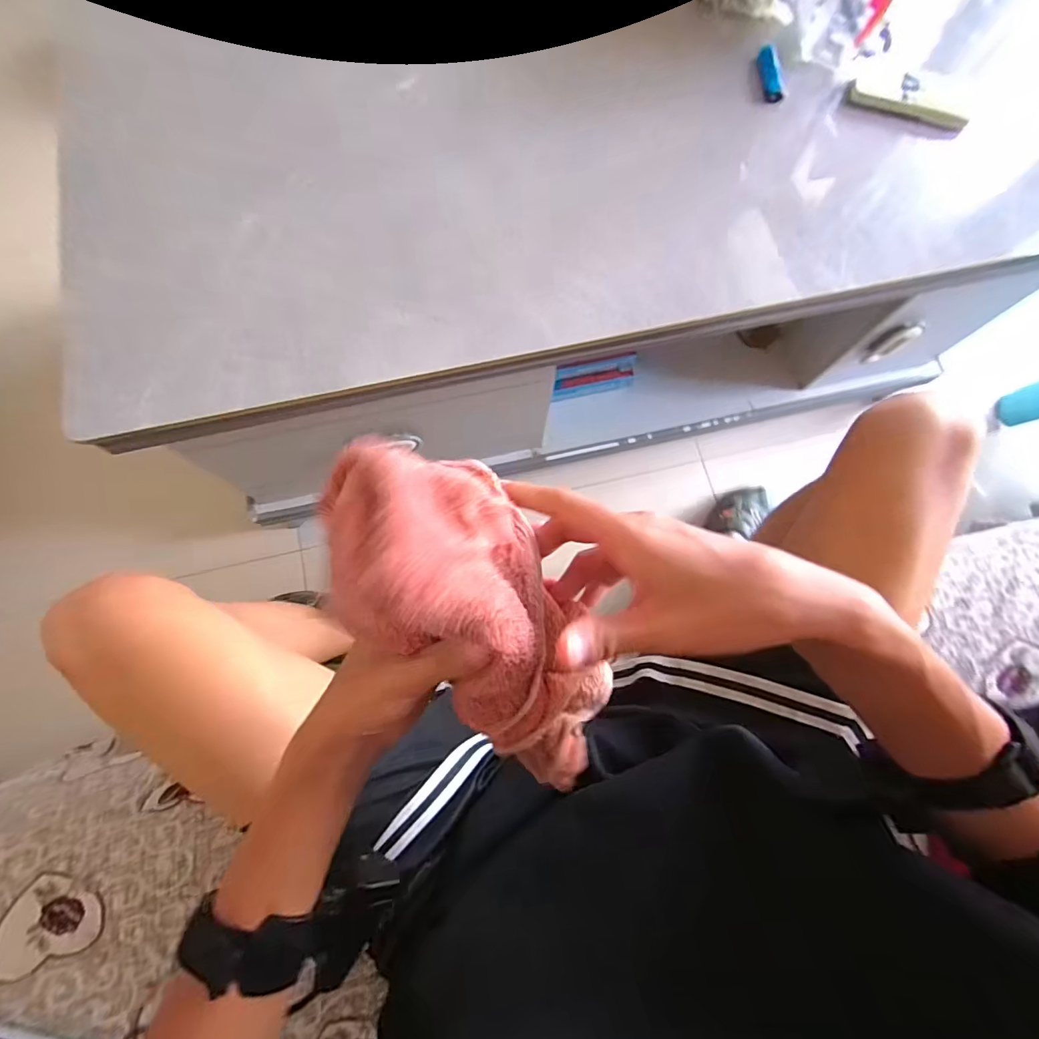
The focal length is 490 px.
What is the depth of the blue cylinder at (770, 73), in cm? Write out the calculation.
Edge pixels: (763, 45), (775, 103)
Actual size ~ 7.4 cm
Size in the image = sqrt((775 - 763)**2 + (103 - 45)**2) = 59 px
Depth = focal length * actual size / size in the image = 490 * 7.4 / 59 = 61.5 cm
